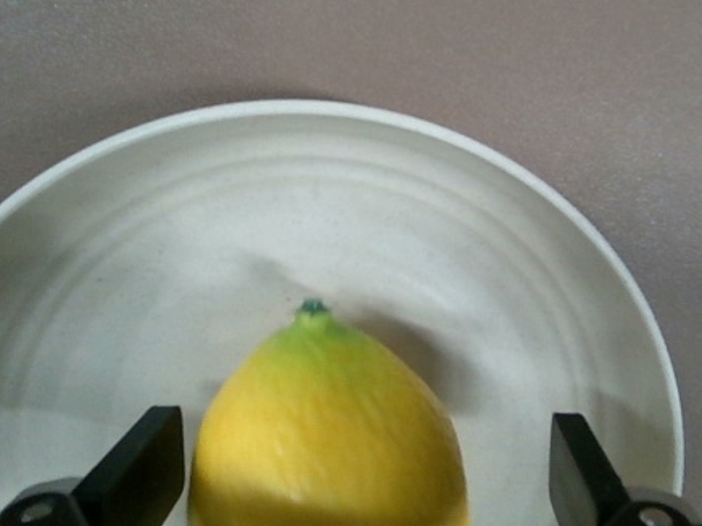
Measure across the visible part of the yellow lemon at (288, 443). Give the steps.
Actual size ≈ 5.6 cm
Edge pixels: (197, 443), (458, 443)
Apparent size = 458 − 197 = 261 px
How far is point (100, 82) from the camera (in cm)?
15.6
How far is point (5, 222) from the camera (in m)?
0.133
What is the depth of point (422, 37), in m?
0.163
